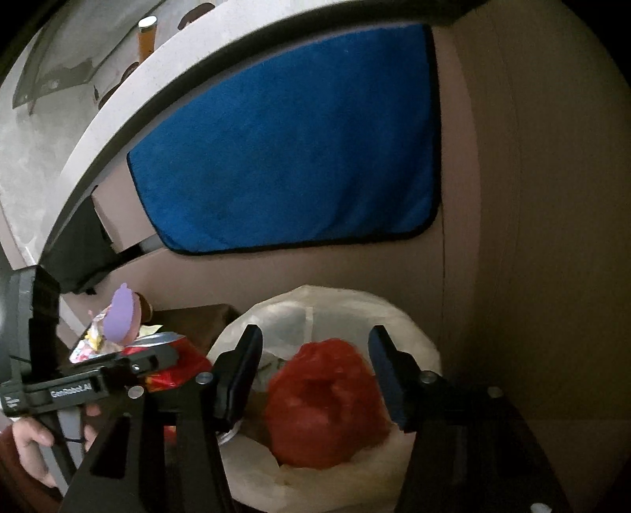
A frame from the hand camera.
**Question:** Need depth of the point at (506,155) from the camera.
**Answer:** 13.4 cm

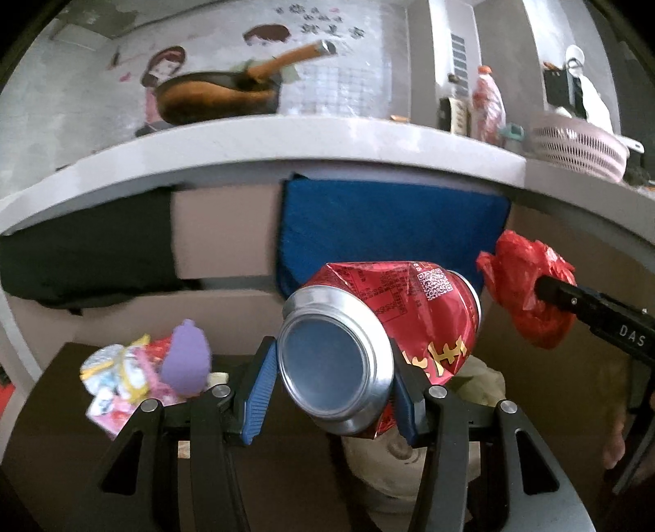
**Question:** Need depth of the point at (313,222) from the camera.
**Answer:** 31.7 cm

